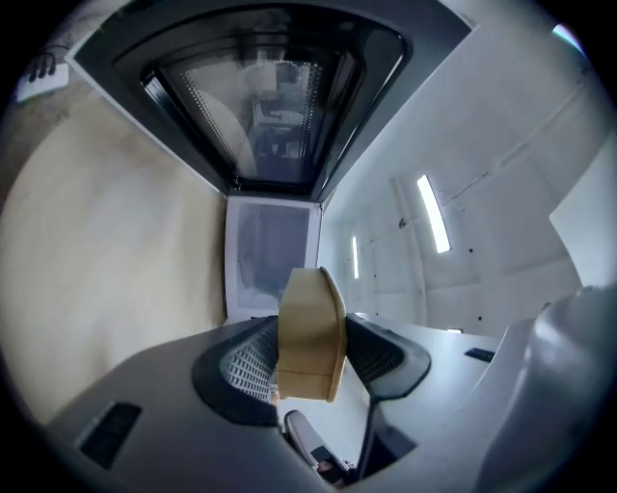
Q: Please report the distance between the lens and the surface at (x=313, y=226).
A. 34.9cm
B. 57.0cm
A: A
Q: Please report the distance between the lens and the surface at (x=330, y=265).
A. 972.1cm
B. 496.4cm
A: B
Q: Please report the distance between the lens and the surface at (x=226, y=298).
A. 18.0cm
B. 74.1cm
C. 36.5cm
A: C
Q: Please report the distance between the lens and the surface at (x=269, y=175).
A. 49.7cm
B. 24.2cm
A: B
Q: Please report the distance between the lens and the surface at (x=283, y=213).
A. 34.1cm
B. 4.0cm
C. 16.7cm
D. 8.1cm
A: A
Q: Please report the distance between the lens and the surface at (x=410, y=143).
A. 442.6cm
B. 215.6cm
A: B
